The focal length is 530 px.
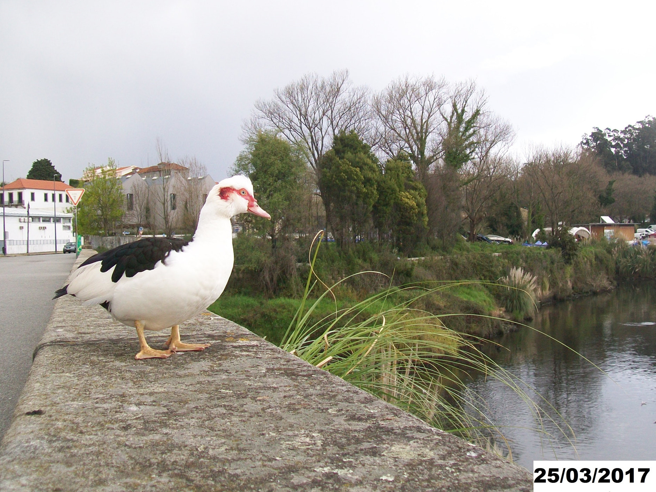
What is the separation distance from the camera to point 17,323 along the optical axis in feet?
22.6

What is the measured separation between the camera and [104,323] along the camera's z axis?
411 cm

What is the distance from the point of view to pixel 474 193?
44303 millimetres

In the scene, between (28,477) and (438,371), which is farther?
(438,371)

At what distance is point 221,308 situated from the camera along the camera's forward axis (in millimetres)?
22387

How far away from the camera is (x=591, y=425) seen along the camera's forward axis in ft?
46.2

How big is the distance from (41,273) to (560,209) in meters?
44.2

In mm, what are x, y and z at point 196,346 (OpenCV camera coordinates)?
(-756, 578, 3069)

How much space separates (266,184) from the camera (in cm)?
2845

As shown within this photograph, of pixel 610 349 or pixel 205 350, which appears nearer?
pixel 205 350

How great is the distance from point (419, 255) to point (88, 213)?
67.8 ft

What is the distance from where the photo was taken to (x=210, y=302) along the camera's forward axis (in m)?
2.87

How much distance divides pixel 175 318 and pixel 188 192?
34861 mm

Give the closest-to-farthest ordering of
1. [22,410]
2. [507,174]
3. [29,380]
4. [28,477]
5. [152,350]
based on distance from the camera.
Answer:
[28,477] → [22,410] → [29,380] → [152,350] → [507,174]

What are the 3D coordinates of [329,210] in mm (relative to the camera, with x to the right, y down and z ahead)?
(70, -2141, 32292)

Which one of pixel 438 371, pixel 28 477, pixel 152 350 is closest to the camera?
pixel 28 477

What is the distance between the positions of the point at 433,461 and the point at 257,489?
0.49m

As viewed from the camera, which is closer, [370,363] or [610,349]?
[370,363]

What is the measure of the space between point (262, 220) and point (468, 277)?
40.4ft

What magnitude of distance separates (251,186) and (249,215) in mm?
23602

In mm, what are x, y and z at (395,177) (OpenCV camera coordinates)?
(4179, -4298, 33207)

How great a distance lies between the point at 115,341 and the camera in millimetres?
3385

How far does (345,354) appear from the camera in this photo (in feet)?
13.8
